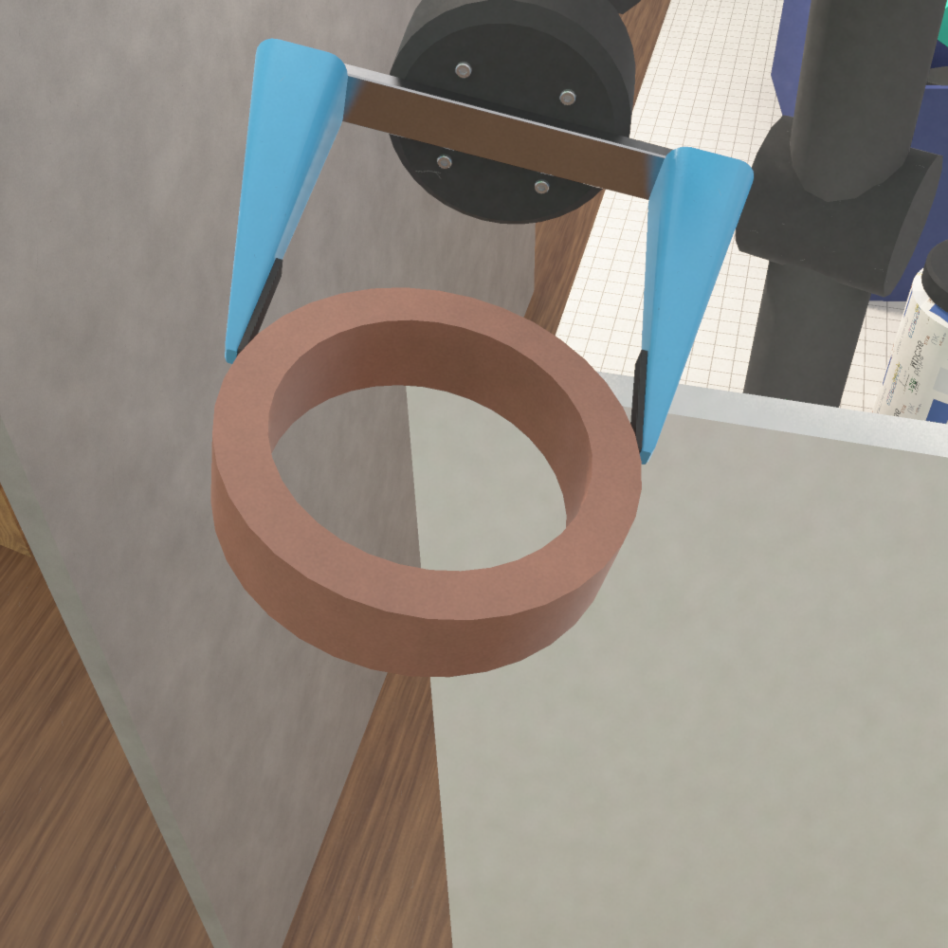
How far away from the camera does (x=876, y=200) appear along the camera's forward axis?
534mm

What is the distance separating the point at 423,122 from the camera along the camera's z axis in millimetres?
359

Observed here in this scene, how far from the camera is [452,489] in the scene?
526mm

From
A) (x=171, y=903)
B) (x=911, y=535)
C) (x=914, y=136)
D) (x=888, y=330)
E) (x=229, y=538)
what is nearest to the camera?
(x=229, y=538)

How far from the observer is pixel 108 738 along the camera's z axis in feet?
4.640

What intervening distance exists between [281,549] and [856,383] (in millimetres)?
635

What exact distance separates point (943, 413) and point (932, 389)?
1.8 centimetres

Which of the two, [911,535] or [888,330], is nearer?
[911,535]

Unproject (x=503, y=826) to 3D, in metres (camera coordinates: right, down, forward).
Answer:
(0.020, 0.237, 0.747)

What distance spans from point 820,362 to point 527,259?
4.544ft

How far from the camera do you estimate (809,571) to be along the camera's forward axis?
0.502m

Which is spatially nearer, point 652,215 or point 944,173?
point 652,215

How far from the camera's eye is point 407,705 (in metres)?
1.439

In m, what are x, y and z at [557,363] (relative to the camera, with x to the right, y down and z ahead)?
(0.021, -0.028, 0.280)

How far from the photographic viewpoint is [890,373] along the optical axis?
2.264ft

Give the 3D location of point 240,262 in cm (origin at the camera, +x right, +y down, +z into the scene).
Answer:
(-6.1, -5.6, 29.0)

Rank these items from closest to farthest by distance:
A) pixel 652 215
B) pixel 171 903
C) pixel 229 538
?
pixel 229 538, pixel 652 215, pixel 171 903

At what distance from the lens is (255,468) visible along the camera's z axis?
0.790 feet

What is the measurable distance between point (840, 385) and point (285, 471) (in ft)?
1.705

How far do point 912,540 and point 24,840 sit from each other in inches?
46.58

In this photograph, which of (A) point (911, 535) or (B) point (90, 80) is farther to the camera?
(B) point (90, 80)

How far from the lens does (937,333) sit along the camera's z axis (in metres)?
0.637

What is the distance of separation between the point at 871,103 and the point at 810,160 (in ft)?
0.141
